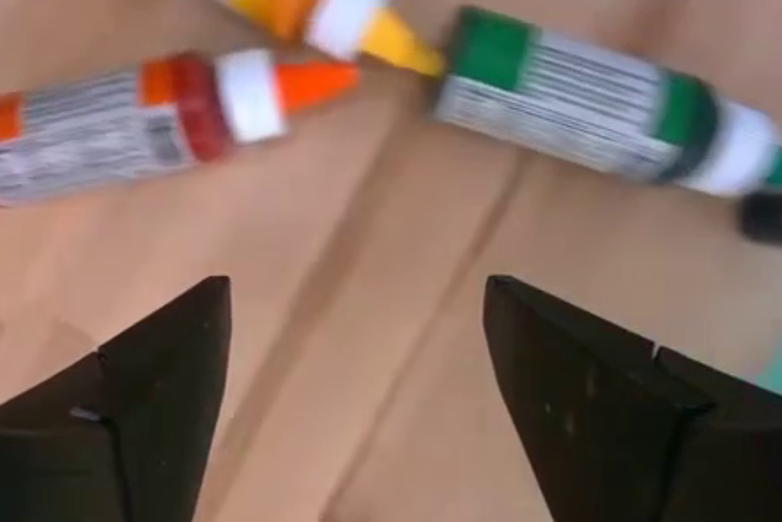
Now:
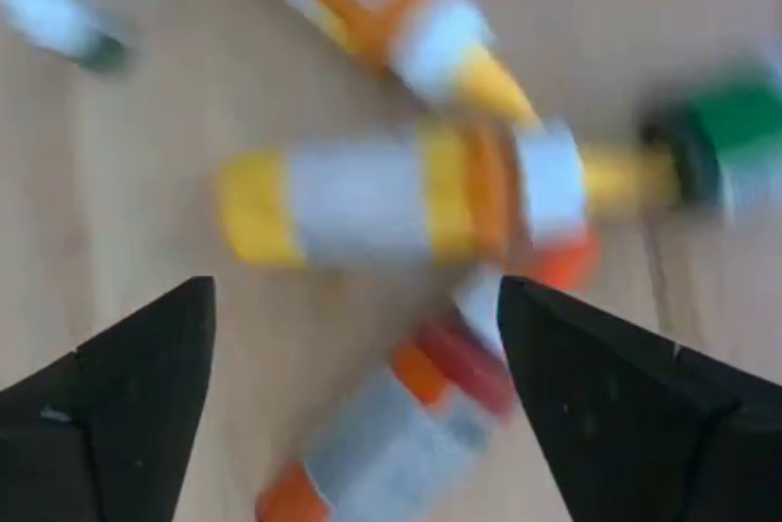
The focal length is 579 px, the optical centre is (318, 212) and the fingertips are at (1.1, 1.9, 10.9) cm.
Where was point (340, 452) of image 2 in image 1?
[57, 98]
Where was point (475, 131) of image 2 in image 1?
out of view
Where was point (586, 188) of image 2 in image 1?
[368, 29]
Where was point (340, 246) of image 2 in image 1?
out of view
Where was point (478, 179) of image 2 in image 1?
out of view
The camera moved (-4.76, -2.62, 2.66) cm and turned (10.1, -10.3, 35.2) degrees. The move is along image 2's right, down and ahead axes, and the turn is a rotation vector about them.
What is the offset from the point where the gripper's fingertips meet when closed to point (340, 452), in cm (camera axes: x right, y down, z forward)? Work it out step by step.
Match in image 1: (57, 98)
Lens distortion: small
Corrected for the turn = (57, 98) rotated by (-10.1, 10.3, -35.2) degrees = (181, 330)
Parallax in x = 181 - 340 = -159 px
Pixels from centre = 181 - 318 = -137 px
Depth = (focal length × move right - pixels from centre × move ahead) / parallax = (579 × (-4.76) - (-137) × 2.66) / (-159) = (-2756.04 - (-364.42)) / (-159) = -2391.62 / (-159) = 15.0 cm
Right of the camera = (x - centre x) × depth / focal length = (340 - 318) × 15.0 / 579 = 0.6 cm
Down from the camera = (y - centre y) × depth / focal length = (452 - 212) × 15.0 / 579 = 6.2 cm
Offset = (right, down, depth) - fingertips = (0.6, 6.2, 15.0) - (1.1, 1.9, 10.9) = (-0.5, 4.3, 4.1) cm
Between the fingers? no
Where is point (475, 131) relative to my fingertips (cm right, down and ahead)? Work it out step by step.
Match in image 1: out of view, so can't triangulate
Estimated depth ≈ 14.8 cm
Right of the camera = (x - centre x) × depth / focal length = (475 - 318) × 14.8 / 579 = 4.0 cm
Down from the camera = (y - centre y) × depth / focal length = (131 - 212) × 14.8 / 579 = -2.1 cm
Offset = (right, down, depth) - fingertips = (4.0, -2.1, 14.8) - (1.1, 1.9, 10.9) = (2.9, -4.0, 3.9) cm
Between the fingers? no
